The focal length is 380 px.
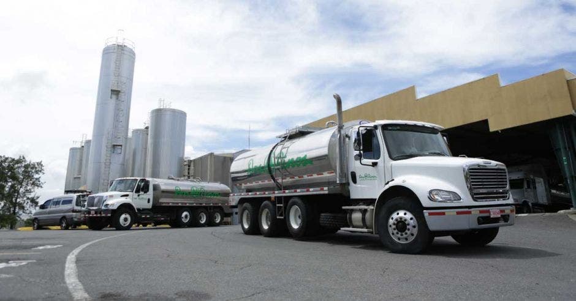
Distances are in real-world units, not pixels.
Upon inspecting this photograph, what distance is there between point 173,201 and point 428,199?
1682cm

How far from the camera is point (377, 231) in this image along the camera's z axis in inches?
299

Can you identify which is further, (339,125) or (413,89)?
(413,89)

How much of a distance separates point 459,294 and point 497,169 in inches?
160

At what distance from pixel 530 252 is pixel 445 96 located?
537 inches

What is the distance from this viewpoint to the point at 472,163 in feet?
22.5

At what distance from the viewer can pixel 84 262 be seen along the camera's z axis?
259 inches

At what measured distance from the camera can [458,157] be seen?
7.46 metres

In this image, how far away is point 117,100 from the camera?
27.4 metres

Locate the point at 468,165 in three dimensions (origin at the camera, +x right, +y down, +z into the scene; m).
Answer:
(3.22, 0.27, 6.80)

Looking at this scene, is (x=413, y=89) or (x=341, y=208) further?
(x=413, y=89)

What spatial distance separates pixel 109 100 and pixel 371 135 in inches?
944

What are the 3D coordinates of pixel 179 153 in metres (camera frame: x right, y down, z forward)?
(-8.42, 0.21, 29.66)

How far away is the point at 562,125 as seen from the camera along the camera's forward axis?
1658 centimetres

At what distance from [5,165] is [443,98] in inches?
1724

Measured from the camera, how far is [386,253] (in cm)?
724

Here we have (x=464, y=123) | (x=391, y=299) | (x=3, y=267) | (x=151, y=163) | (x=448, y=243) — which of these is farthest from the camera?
(x=151, y=163)

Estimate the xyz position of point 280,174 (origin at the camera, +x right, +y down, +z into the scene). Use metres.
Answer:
(-0.21, 0.71, 11.19)

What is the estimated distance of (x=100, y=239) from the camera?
11.3m

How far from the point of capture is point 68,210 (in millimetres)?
22156

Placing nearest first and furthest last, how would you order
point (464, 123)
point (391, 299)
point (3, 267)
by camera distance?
point (391, 299), point (3, 267), point (464, 123)

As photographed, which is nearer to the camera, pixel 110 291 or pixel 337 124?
pixel 110 291

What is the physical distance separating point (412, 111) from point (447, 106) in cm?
193
